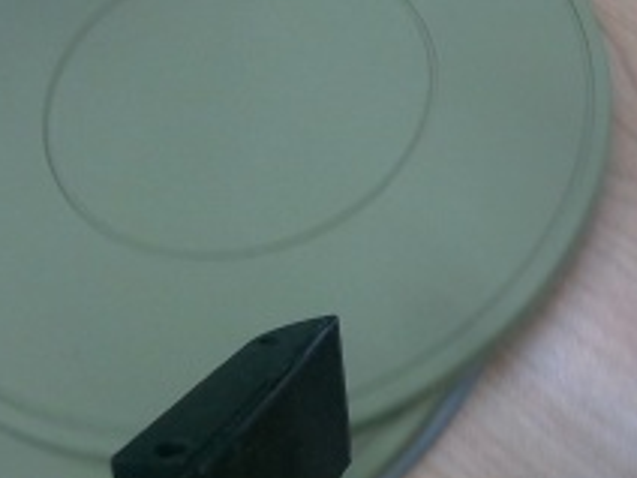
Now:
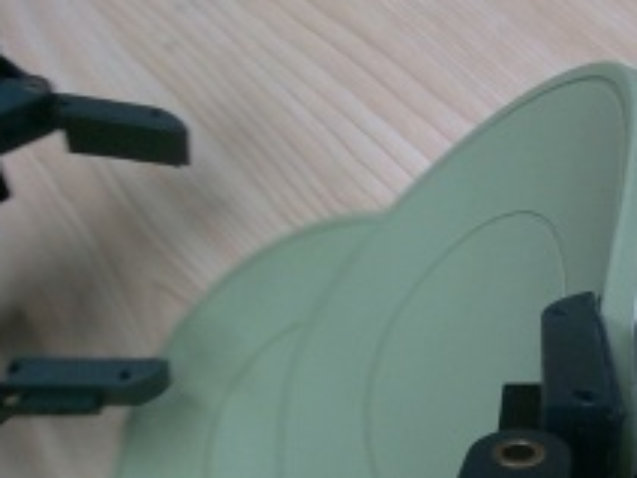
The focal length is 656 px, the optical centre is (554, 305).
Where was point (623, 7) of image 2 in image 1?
out of view
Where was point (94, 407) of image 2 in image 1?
moved
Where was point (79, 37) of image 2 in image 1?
out of view
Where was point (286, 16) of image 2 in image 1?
out of view
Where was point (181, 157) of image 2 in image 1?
out of view
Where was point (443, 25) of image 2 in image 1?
out of view
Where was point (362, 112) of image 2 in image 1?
out of view
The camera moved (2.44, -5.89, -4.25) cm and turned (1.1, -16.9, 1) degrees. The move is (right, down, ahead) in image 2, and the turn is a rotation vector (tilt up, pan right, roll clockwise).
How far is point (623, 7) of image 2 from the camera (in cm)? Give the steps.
In image 1: out of view, so can't triangulate
Depth by eye ≈ 24.7 cm
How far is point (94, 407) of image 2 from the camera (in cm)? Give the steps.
In image 1: it moved, so can't triangulate
Depth by eye ≈ 18.7 cm
